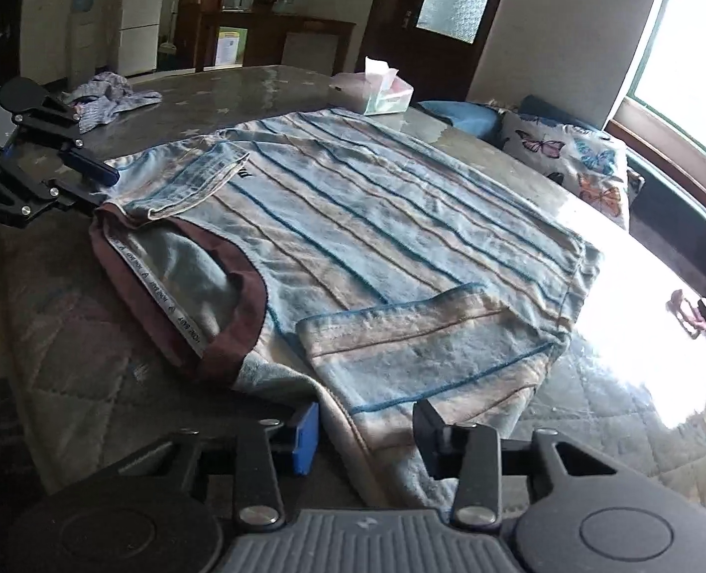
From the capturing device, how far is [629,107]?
1.686 metres

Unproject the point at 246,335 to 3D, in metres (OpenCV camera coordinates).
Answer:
(-0.055, 0.025, 0.184)

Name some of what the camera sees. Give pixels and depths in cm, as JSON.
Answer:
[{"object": "crumpled garment", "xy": [102, 96], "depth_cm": 38.9}, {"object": "tissue box", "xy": [380, 94], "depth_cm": 52.9}, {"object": "shirt", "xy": [367, 242], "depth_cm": 28.2}]

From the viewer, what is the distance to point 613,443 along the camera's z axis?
7.21 inches

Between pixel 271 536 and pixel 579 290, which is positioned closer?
pixel 271 536

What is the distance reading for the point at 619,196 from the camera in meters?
1.231

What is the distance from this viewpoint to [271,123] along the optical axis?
0.424m

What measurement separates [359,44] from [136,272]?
2649 millimetres

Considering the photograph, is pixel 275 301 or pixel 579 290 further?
pixel 579 290

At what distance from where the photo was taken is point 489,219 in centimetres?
36.5

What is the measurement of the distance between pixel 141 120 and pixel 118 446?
0.456 m

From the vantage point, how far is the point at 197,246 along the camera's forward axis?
0.225 m

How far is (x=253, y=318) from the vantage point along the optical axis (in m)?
0.193

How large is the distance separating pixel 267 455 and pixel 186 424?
9.7 cm

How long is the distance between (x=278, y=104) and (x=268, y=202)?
1.056ft

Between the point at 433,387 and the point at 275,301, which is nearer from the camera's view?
the point at 433,387

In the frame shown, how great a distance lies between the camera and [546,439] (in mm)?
75

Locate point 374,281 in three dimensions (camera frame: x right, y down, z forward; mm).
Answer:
(14, -3, 244)
